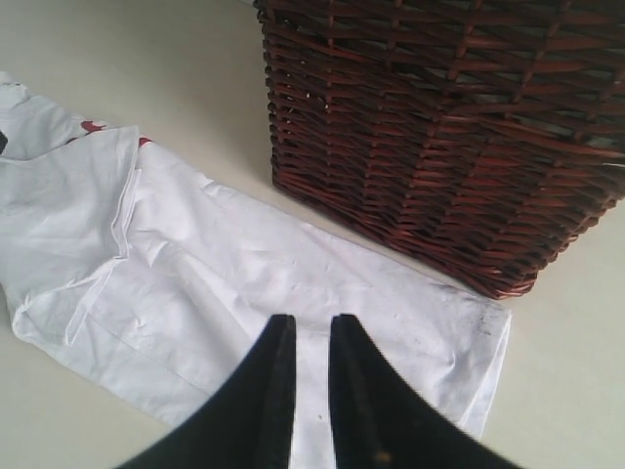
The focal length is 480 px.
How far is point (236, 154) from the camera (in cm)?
55.0
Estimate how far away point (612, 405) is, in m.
0.397
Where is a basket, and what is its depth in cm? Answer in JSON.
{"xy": [449, 127], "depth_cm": 32.0}
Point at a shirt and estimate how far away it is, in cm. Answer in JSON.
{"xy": [195, 254], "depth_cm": 46.9}
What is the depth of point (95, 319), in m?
0.431
